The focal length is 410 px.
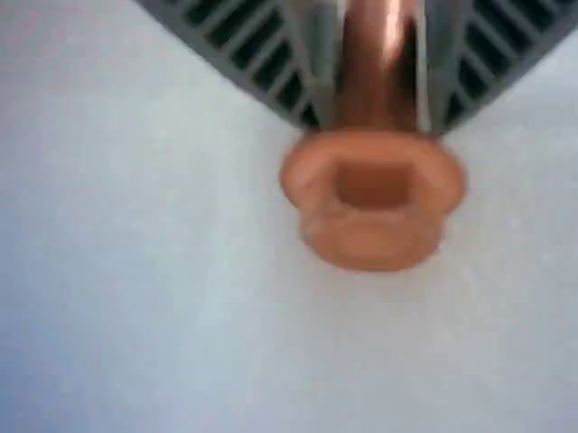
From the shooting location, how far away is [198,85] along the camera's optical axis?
103 millimetres

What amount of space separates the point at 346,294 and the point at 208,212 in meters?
0.052

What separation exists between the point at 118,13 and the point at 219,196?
51 mm

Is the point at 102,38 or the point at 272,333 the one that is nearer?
the point at 102,38

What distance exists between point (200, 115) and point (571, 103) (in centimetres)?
9.2

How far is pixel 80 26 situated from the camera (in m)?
0.101

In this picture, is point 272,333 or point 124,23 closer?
point 124,23

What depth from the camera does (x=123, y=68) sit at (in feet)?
0.336

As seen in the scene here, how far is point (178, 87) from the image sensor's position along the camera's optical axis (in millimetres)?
103

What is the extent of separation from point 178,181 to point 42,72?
0.043 m

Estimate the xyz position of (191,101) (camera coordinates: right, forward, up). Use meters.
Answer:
(-0.022, 0.104, 0.028)

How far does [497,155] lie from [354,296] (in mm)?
59

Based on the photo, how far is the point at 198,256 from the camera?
0.124m

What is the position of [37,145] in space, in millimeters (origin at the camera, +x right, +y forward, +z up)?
(-65, 110, 18)

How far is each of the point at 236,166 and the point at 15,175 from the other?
6.1 cm

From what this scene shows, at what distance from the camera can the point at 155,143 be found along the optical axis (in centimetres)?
10.8

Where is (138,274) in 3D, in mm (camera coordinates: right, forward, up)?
(-44, 129, -20)

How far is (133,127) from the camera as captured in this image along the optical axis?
10.7 centimetres

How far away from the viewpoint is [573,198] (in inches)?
4.46

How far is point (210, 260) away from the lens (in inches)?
4.93
